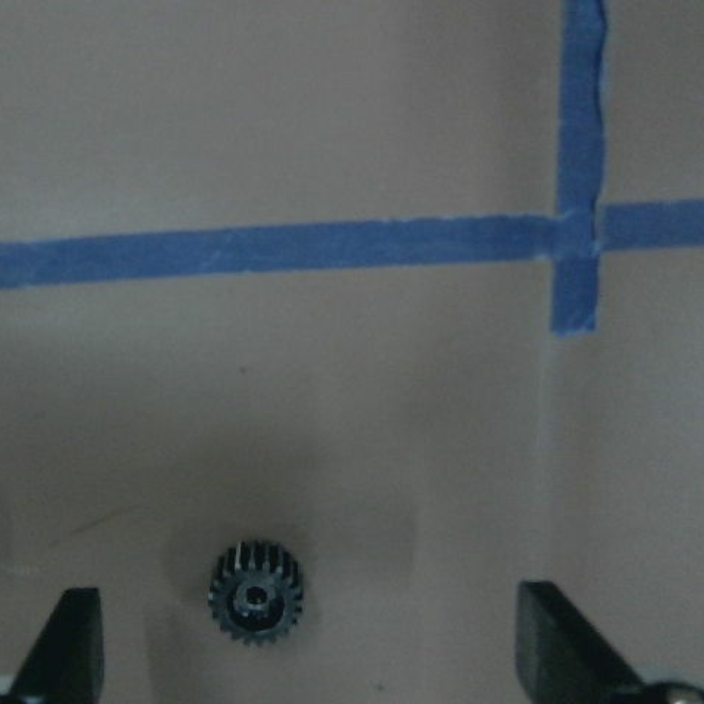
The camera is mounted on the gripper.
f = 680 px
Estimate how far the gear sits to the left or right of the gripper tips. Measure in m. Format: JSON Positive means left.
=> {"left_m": 0.011}
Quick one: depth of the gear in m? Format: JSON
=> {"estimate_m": 0.160}
